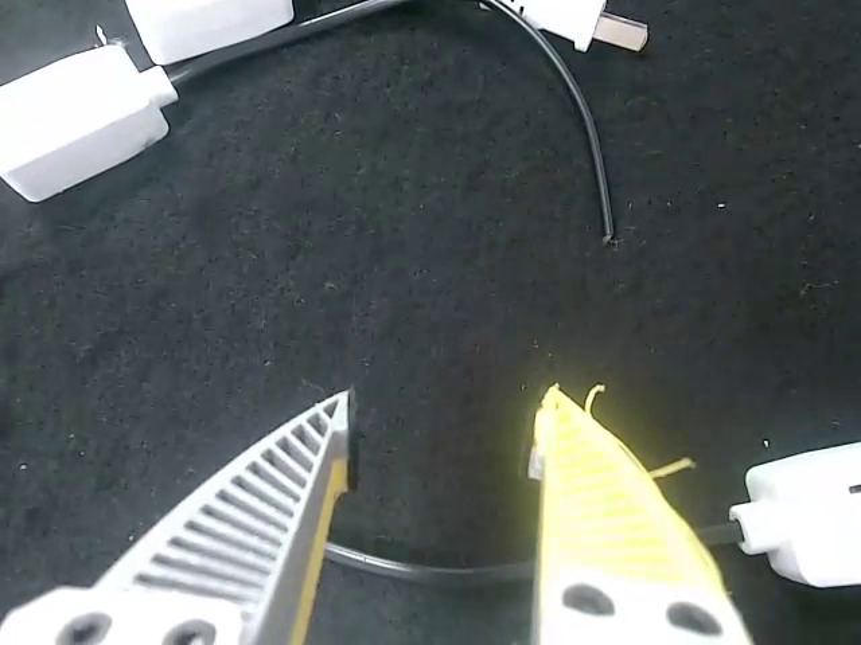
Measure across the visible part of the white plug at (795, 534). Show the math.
Actual span ~ 3.0 cm
Opposite edges: (795, 456), (795, 579)
Span in pixels = 579 - 456 = 123 px
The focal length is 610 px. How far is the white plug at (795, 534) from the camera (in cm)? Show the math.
Depth = focal length * actual span / span in pixels = 610 * 3.0 / 123 = 14.9 cm
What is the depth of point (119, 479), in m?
0.17
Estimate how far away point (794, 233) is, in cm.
17.8
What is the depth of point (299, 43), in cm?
20.4
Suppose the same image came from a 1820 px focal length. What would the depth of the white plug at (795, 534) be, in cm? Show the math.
Depth = focal length * actual span / span in pixels = 1820 * 3.0 / 123 = 44.4 cm
